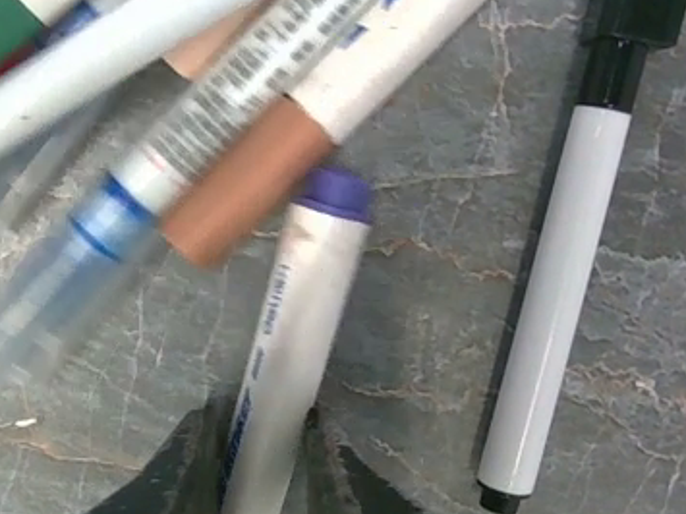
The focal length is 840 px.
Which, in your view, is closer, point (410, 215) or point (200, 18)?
point (200, 18)

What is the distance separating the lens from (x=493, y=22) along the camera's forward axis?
0.479ft

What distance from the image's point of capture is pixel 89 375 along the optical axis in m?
0.147

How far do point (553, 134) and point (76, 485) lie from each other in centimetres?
10.6

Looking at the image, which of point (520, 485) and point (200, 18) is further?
point (520, 485)

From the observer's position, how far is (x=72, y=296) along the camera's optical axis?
146 millimetres

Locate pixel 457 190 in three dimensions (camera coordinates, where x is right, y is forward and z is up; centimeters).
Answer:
(1.9, 14.9, 1.1)

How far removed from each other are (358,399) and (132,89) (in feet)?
0.221

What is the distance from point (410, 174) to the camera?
0.485 feet

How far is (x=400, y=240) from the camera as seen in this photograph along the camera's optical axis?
0.488 ft

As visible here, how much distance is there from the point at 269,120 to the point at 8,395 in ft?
0.228

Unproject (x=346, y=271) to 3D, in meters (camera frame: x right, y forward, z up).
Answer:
(0.000, 0.138, -0.003)

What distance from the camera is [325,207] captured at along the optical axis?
0.443 feet

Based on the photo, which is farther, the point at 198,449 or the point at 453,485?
the point at 453,485

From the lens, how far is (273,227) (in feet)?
0.483

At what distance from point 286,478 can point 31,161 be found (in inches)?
2.75

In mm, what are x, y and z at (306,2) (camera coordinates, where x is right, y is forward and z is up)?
(-6, 128, 38)

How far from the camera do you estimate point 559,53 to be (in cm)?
14.7

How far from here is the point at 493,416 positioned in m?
0.149

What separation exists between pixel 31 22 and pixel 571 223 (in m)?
0.090

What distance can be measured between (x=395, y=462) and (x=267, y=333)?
37 millimetres
